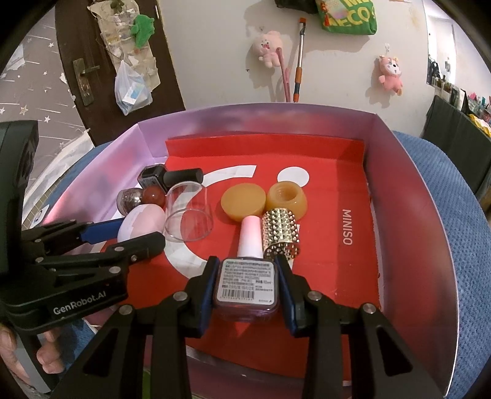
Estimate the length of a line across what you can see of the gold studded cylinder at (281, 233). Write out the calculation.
True size ≈ 2.5 cm
Endpoints: (262, 234), (298, 233)
Size in pixels = sqrt((298 - 262)^2 + (234 - 233)^2) = 36 px
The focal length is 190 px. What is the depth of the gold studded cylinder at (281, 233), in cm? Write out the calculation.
Depth = focal length * true size / size in pixels = 190 * 2.5 / 36 = 13.2 cm
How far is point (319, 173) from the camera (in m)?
0.182
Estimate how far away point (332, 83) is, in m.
0.865
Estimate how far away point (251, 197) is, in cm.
15.7
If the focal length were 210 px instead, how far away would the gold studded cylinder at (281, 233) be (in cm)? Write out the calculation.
Depth = focal length * true size / size in pixels = 210 * 2.5 / 36 = 14.6 cm
